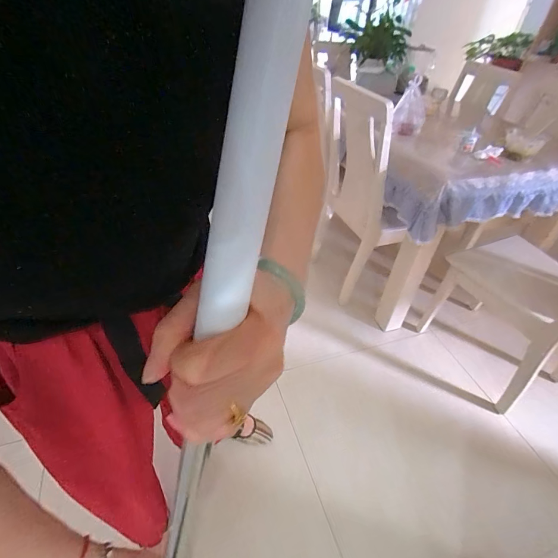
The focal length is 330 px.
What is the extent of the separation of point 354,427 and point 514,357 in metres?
0.783

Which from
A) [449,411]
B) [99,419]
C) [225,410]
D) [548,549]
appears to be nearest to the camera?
[225,410]

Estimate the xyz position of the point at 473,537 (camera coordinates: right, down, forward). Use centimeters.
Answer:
(57.2, 75.9, 97.3)

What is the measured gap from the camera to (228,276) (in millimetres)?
178

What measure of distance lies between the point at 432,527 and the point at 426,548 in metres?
0.061

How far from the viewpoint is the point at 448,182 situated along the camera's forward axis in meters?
1.087

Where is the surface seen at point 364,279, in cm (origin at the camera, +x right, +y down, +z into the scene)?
(46.7, 0.5, 180.2)

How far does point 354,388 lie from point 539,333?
651mm

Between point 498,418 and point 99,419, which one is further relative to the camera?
point 498,418

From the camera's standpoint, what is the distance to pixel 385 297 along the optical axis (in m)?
1.507

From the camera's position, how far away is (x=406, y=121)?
1317 mm

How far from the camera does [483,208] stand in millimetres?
1183

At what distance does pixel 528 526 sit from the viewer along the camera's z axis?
0.957 metres

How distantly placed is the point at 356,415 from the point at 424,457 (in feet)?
0.850

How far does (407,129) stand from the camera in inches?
51.82

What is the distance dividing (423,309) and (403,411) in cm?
51.5

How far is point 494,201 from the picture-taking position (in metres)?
1.172

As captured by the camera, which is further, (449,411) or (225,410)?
(449,411)

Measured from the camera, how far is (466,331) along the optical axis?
1674 mm

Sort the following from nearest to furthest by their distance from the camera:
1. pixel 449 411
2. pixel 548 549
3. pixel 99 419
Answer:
pixel 99 419 → pixel 548 549 → pixel 449 411

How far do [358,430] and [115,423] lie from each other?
0.989 m

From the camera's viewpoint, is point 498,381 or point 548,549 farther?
point 498,381

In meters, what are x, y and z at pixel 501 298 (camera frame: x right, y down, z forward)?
(0.807, 0.072, 1.201)
